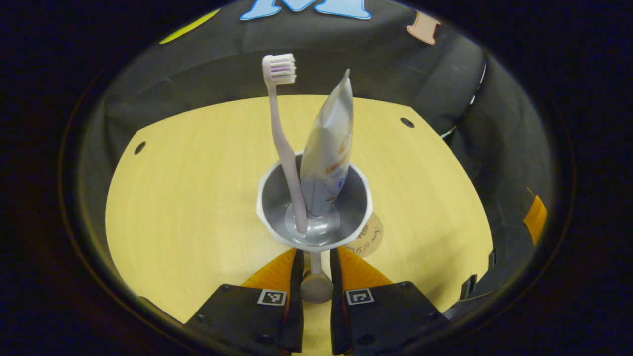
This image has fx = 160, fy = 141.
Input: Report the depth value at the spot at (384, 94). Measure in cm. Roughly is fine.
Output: The depth is 47 cm.
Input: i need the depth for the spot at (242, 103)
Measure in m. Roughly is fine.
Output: Close to 0.39 m.
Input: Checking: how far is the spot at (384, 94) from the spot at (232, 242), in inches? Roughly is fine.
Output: The distance is about 26 in.
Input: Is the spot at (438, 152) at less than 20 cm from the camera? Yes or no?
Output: No
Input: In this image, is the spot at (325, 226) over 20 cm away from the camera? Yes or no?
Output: No
